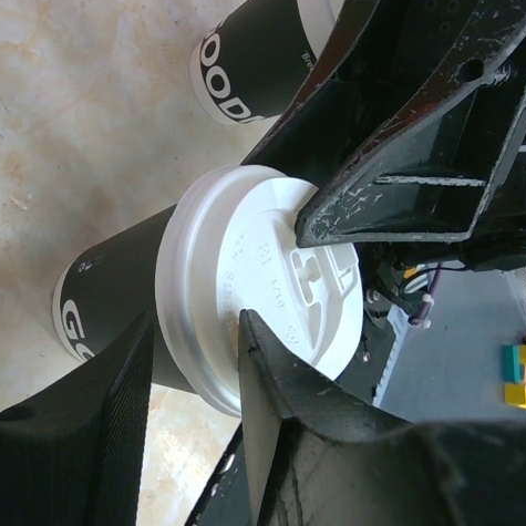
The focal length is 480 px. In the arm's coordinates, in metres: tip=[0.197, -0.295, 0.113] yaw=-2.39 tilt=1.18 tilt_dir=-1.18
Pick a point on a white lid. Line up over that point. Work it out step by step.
White lid: at (263, 276)
Where the gripper would land: (193, 322)
Offset right in the picture ≈ 0.021 m
Offset up in the picture ≈ 0.016 m
Picture right, in the arm's axes = (cos(yaw), sin(yaw)) = (cos(-2.39), sin(-2.39)) = (-0.731, -0.683)
Picture up, in the arm's axes = (-sin(yaw), cos(yaw)) = (0.683, -0.731)
Move = offset right × picture right + offset up × picture up = 0.021 × (-0.731, -0.683) + 0.016 × (0.683, -0.731) = (-0.004, -0.026) m
New position = tip + move = (0.197, -0.295) + (-0.004, -0.026) = (0.193, -0.321) m
Distance to move = √((-0.004)² + (-0.026)²) = 0.026 m
Already lined up (within 0.02 m)? 0.026 ≥ 0.02, so no
